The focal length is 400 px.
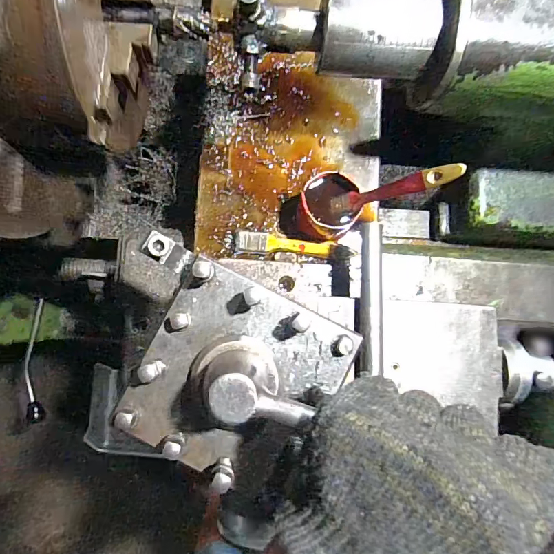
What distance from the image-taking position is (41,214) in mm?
412

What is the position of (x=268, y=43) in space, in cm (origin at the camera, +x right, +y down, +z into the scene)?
(-0.8, -20.3, 34.6)

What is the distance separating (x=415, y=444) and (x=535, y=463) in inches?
2.27

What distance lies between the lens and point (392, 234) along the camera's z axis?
0.59m

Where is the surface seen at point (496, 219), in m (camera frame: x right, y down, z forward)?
(0.265, -0.070, 0.499)

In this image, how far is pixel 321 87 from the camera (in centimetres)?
48.9

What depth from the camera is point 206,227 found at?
459 mm

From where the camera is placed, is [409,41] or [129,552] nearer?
[409,41]

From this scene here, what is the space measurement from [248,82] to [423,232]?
0.34m

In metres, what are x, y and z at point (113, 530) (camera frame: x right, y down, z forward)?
(-0.504, 0.779, 1.235)

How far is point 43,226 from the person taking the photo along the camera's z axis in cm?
41.9

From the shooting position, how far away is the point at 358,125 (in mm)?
485

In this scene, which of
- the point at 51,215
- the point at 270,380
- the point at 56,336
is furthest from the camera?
the point at 56,336

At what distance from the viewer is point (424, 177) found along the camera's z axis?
35.8cm

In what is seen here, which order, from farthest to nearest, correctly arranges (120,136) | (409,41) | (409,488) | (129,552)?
(129,552)
(120,136)
(409,41)
(409,488)

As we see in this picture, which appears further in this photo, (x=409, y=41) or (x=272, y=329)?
(x=409, y=41)

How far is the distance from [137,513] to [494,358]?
4.274ft

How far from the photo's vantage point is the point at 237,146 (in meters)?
0.47

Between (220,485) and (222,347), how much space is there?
8.6 cm

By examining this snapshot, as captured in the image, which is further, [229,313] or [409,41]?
[409,41]

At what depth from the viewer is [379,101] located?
1.612ft

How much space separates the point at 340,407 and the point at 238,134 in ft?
1.20

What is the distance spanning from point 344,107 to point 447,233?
220 mm
